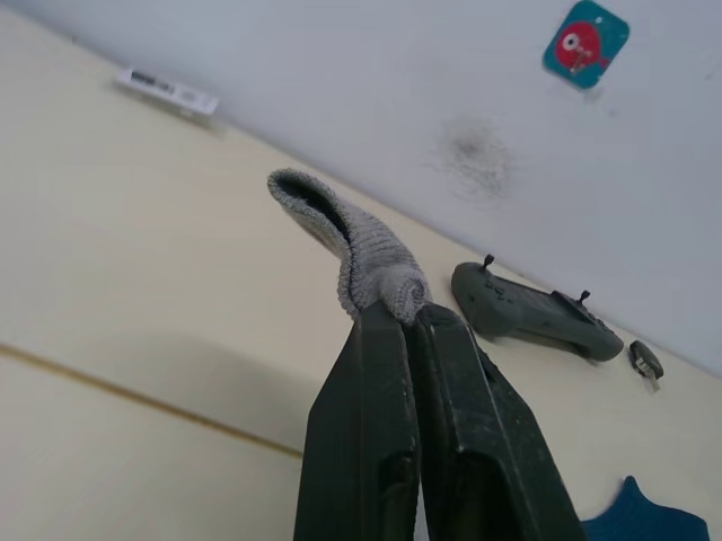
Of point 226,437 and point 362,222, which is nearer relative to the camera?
point 362,222

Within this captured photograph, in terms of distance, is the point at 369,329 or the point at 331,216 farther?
the point at 331,216

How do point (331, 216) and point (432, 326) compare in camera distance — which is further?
point (331, 216)

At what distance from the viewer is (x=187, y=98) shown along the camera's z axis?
1.691 ft

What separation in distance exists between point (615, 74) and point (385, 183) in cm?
31.0

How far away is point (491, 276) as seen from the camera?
488mm

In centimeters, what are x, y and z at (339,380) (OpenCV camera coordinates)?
(-0.3, 1.7, 6.8)

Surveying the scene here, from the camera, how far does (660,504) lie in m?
0.350

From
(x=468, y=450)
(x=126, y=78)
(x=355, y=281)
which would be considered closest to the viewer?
(x=468, y=450)

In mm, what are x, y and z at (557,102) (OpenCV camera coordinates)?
(247, -209, 552)

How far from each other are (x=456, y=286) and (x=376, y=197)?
0.690 feet

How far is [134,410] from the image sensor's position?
8.27 inches

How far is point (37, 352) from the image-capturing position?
0.211 metres

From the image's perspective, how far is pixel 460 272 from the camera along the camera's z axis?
46.1 centimetres

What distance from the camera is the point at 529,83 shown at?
1.778 feet

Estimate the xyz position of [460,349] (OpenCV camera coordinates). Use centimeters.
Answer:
(1.6, 1.3, 7.1)

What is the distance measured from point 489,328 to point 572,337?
14.0 cm

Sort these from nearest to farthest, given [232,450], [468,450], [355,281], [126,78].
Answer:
[468,450] < [355,281] < [232,450] < [126,78]

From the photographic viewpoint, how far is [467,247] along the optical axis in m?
0.647

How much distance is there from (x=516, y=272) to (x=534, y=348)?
0.205 m

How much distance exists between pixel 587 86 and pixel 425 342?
58.7 centimetres

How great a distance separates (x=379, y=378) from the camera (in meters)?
0.065
